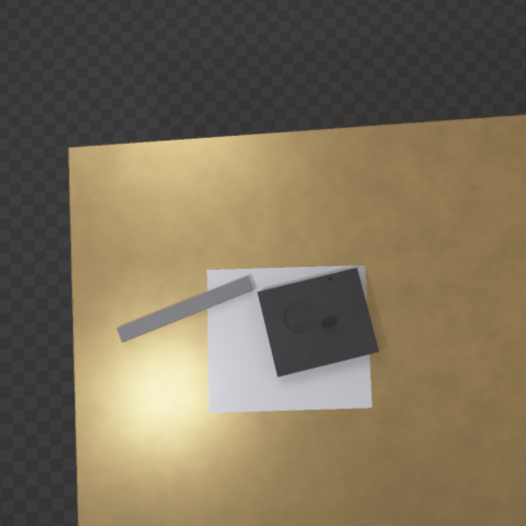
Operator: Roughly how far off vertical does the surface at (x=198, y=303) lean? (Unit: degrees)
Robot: 89
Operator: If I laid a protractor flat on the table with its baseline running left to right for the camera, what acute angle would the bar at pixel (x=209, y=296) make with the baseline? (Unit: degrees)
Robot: 22
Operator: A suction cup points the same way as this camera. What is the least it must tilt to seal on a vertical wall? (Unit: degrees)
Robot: 83
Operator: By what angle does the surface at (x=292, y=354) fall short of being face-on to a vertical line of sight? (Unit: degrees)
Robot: 0
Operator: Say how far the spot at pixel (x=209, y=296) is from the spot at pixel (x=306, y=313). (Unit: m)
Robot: 0.17
